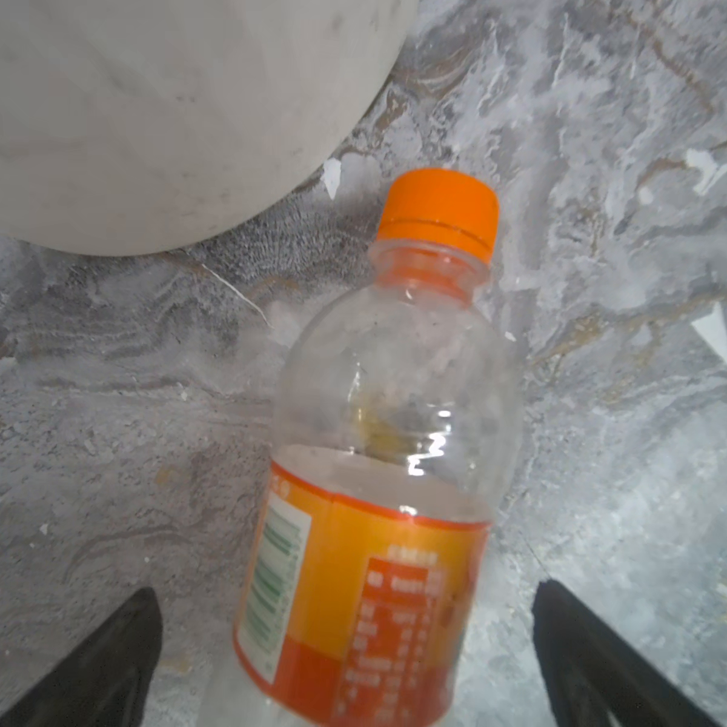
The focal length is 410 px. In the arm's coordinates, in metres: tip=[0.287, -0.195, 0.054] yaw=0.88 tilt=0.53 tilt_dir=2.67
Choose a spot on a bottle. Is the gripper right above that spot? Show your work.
Bottle: pixel (332, 657)
Going straight down, the gripper lands at: (343, 611)
Error right in the image ≈ 0.000 m
Error up in the image ≈ 0.000 m
Image right, in the arm's axes = (cos(yaw), sin(yaw)) = (cos(0.88), sin(0.88)) = (0.637, 0.771)
Image up, in the arm's axes = (-sin(yaw), cos(yaw)) = (-0.771, 0.637)
Move = error right × image right + error up × image up = 0.000 × (0.637, 0.771) + 0.000 × (-0.771, 0.637) = (0.000, 0.000) m
New position = tip + move = (0.287, -0.195) + (0.000, 0.000) = (0.287, -0.195) m
Length of the move = √(0.000² + 0.000²) = 0.000 m
Lined up (within 0.02 m)? 0.000 < 0.02, so yes
